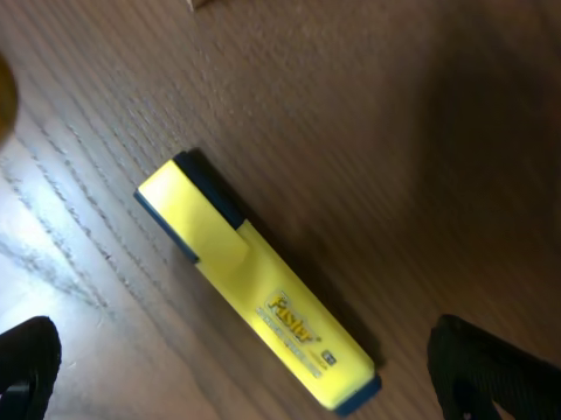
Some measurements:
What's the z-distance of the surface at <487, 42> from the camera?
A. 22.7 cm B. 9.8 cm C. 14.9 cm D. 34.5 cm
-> C
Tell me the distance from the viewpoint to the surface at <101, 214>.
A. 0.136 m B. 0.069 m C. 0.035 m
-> A
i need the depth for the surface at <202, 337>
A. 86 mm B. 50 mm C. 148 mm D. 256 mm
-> C
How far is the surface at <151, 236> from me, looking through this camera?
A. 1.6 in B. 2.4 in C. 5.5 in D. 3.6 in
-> C
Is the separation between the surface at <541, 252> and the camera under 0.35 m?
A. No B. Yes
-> B
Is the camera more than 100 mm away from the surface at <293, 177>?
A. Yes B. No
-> A
